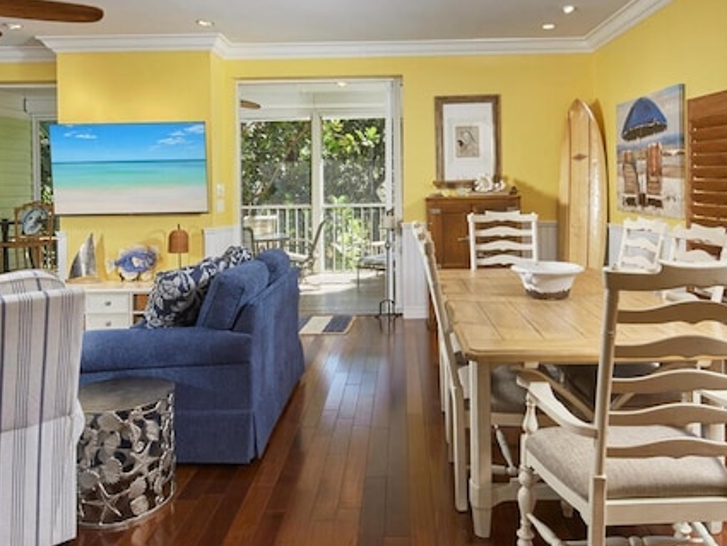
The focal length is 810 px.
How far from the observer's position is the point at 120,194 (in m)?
7.07

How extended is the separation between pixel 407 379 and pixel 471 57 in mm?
3556

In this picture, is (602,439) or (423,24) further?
(423,24)

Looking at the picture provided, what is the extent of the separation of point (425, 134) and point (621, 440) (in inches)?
221

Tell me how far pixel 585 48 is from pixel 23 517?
260 inches

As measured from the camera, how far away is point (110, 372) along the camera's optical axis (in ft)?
11.1

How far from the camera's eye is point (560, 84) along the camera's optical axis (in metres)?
7.61

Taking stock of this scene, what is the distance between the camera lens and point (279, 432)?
405cm

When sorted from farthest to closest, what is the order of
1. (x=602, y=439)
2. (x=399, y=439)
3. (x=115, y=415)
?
1. (x=399, y=439)
2. (x=115, y=415)
3. (x=602, y=439)

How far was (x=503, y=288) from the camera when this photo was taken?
3.86m

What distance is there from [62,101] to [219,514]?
16.9ft

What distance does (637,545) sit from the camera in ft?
7.25

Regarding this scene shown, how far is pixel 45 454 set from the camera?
7.57ft

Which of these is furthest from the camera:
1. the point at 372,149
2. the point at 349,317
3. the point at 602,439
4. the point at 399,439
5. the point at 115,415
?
the point at 372,149

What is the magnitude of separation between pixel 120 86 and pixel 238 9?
155 cm

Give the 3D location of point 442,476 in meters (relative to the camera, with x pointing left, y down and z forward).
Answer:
(-0.33, 0.85, 3.39)

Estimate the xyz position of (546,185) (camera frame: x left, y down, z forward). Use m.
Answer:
(-1.67, -0.80, 7.72)

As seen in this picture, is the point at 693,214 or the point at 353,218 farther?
the point at 353,218

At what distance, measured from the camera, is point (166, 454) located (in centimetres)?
307

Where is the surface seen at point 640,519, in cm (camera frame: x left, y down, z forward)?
(-70, 63, 210)

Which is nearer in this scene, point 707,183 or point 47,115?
point 707,183

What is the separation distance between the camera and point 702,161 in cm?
506

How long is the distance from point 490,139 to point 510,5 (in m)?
1.64
